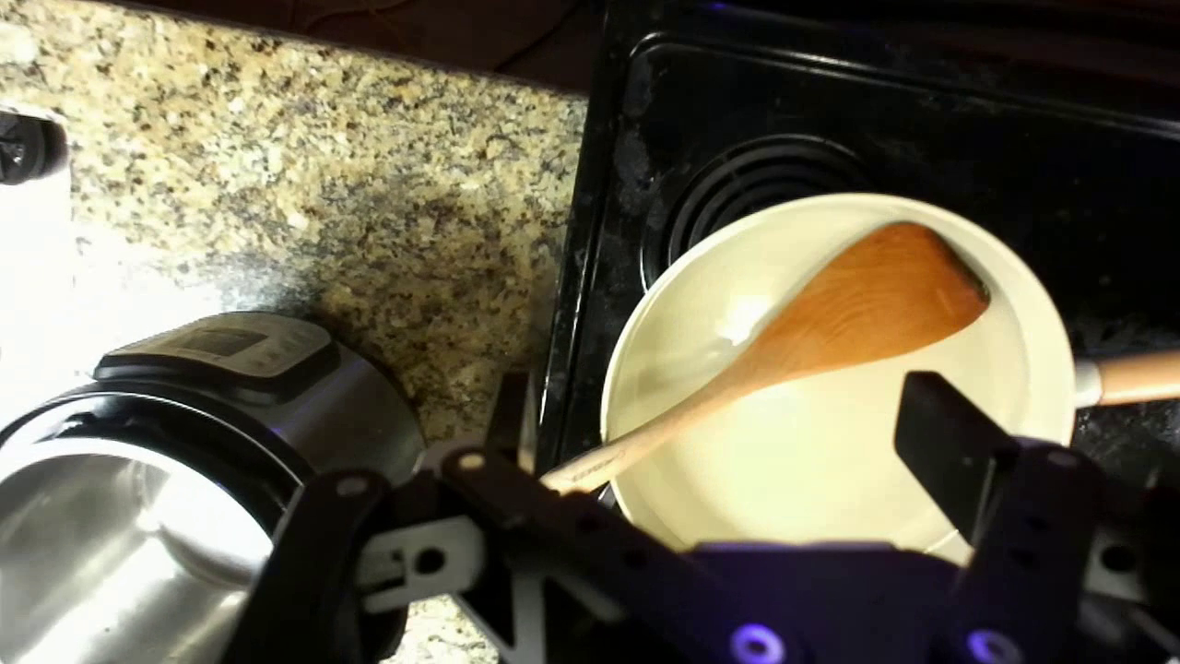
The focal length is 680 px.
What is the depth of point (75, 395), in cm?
36.3
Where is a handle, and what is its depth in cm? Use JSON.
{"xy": [1137, 376], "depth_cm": 42.6}
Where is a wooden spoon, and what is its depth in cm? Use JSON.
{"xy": [895, 296], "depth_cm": 42.7}
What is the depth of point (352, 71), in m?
0.493
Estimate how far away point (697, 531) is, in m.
0.487
